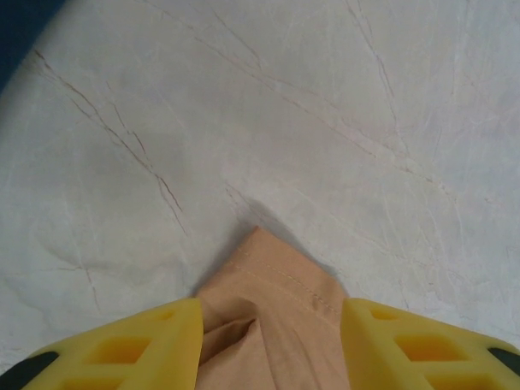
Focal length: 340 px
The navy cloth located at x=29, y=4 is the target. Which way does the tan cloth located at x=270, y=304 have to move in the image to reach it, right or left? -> Left.
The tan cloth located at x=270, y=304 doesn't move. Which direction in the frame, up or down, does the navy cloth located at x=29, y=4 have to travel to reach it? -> Down.
